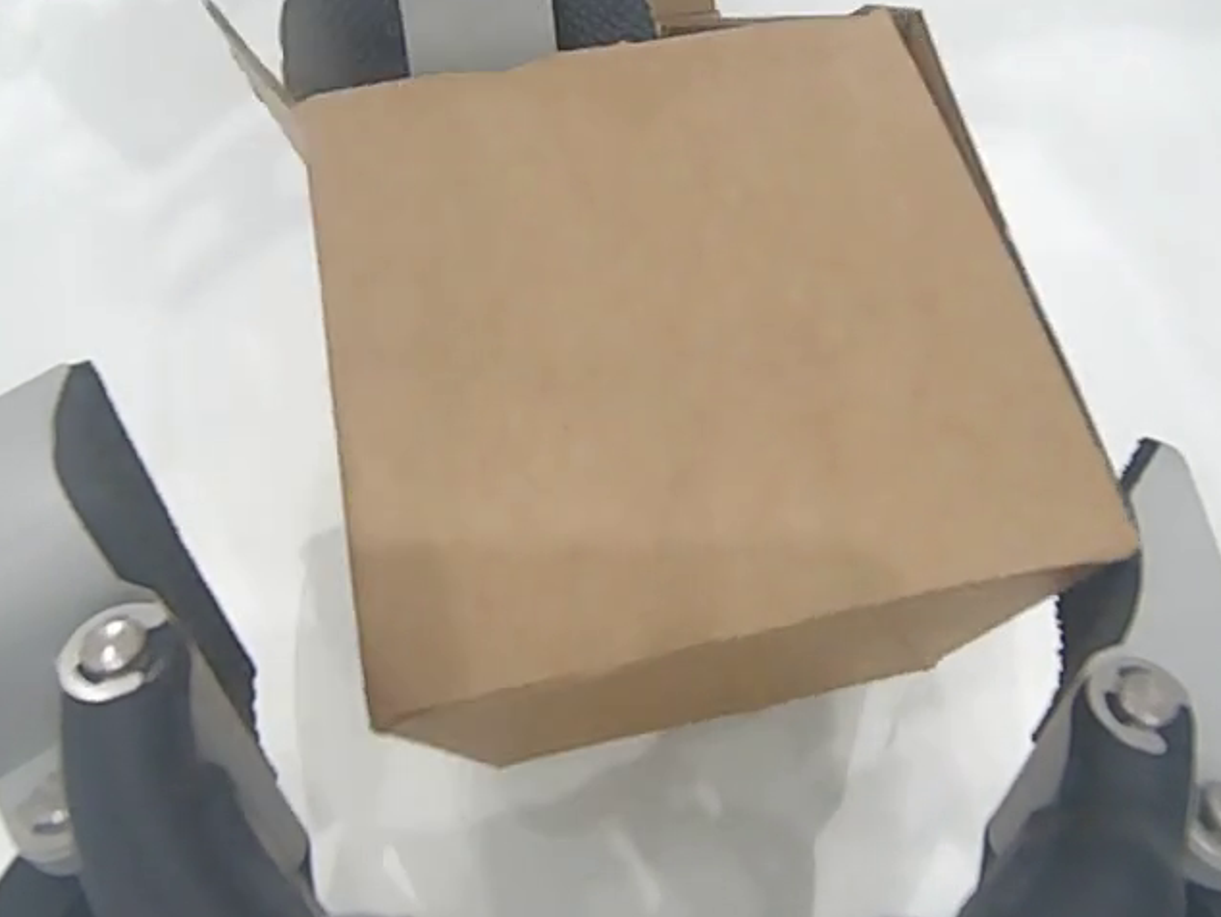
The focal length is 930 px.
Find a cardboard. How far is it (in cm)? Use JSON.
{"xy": [703, 397], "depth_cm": 10.0}
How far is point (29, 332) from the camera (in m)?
0.20
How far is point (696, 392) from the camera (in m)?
0.10
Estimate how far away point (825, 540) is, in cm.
9.5
